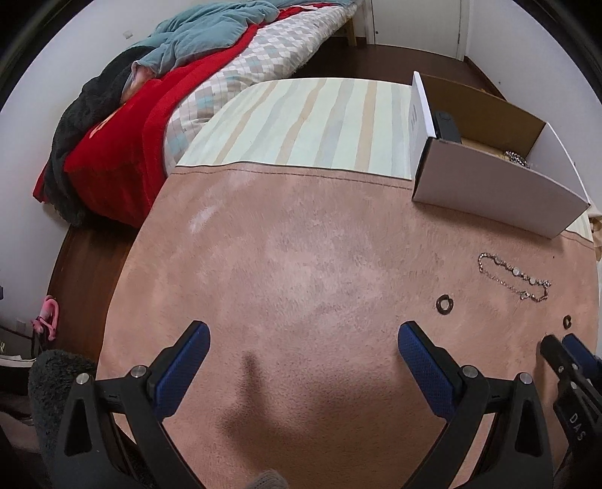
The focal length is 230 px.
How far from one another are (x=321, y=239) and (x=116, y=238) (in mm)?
1136

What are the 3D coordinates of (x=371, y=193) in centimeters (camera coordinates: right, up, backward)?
(5.9, 5.3, -18.8)

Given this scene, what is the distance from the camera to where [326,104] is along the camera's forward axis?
10.02 inches

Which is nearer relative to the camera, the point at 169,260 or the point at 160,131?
the point at 169,260

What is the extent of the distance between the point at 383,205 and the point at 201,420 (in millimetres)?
231

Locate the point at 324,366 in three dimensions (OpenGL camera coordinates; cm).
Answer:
(1.4, -7.5, -14.2)

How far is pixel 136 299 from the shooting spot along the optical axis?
0.619 feet

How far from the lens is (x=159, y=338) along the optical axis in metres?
0.168

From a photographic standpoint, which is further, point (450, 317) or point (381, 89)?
point (381, 89)

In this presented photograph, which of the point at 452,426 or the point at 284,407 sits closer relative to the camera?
the point at 452,426

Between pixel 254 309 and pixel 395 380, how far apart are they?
0.113 meters

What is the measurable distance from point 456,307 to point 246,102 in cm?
37.5

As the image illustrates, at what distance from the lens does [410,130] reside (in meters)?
0.198

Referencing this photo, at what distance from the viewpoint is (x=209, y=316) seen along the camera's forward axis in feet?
0.556

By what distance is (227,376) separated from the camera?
5.84 inches

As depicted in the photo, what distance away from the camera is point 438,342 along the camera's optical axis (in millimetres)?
132

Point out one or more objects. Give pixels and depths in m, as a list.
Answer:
- striped cloth [301,120]: 0.246 m

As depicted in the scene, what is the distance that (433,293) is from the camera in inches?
5.76
